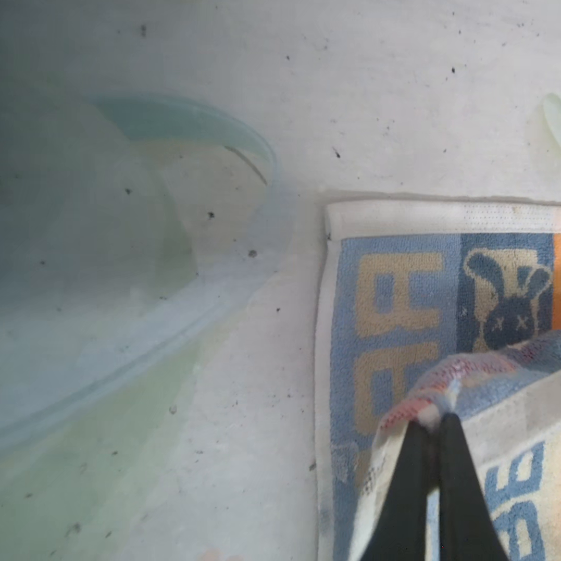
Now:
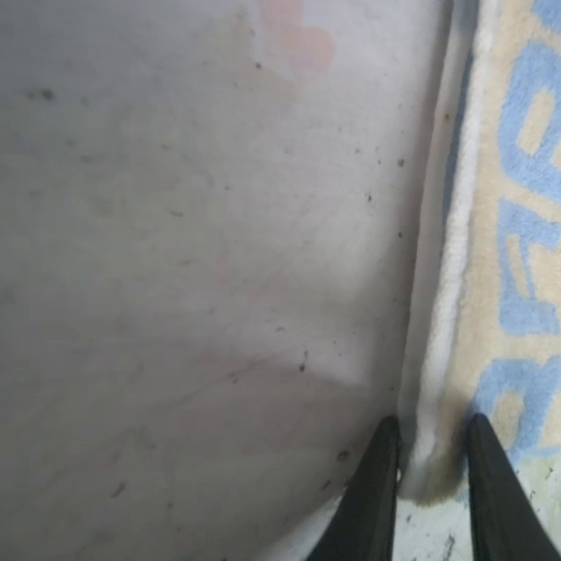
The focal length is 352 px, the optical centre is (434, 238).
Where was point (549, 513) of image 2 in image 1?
out of view
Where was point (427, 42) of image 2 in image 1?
[302, 520]
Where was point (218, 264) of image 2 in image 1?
out of view
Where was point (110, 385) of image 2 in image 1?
out of view
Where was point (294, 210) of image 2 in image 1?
out of view
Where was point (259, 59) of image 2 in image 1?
out of view
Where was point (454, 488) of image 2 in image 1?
out of view
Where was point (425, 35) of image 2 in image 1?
[299, 518]
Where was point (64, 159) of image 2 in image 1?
out of view
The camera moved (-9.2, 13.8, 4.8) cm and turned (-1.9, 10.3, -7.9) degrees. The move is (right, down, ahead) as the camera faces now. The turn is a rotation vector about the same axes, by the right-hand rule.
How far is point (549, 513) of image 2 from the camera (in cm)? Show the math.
Same point in image 1: out of view, so can't triangulate
Depth by eye ≈ 15.3 cm
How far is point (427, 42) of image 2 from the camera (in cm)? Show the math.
Same point in image 1: (302, 520)
Lens distortion: small, but non-square pixels can throw off triangulation
Depth by eye ≈ 8.6 cm
